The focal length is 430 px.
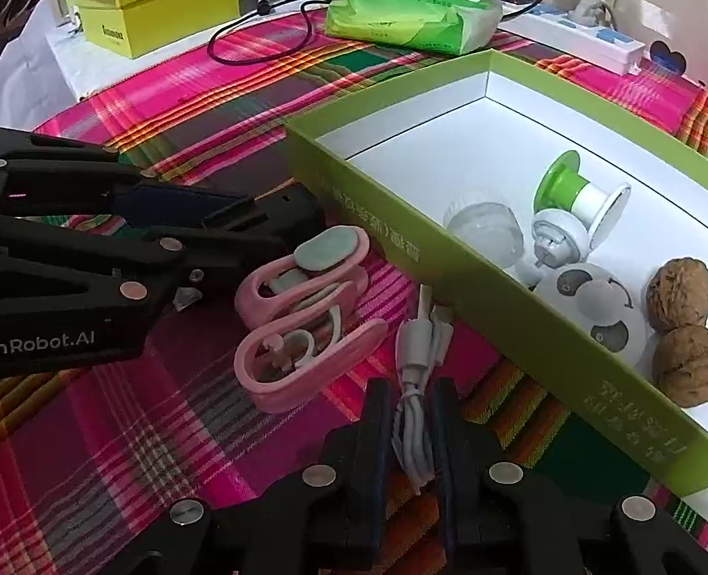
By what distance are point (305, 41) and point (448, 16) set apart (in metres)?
0.121

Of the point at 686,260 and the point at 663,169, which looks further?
the point at 663,169

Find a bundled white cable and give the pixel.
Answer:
(418, 375)

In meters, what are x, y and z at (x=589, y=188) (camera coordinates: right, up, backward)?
(0.093, 0.040, -0.149)

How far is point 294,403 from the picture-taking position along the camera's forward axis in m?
0.127

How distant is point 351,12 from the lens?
321mm

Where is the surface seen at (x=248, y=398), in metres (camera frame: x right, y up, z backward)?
(-0.034, -0.035, -0.133)

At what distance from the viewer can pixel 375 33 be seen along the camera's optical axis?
0.303 meters

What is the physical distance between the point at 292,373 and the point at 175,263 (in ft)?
0.152

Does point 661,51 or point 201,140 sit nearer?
point 201,140

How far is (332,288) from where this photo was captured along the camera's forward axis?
0.136m

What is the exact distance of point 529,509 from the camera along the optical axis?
0.061m

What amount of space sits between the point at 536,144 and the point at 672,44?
312 millimetres

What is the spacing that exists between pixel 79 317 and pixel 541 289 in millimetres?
134

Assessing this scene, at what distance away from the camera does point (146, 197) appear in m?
0.144

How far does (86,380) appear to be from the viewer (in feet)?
0.451

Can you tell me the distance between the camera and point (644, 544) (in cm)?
4.7

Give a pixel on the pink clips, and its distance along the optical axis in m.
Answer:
(296,317), 0.131 m

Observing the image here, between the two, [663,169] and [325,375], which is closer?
[325,375]
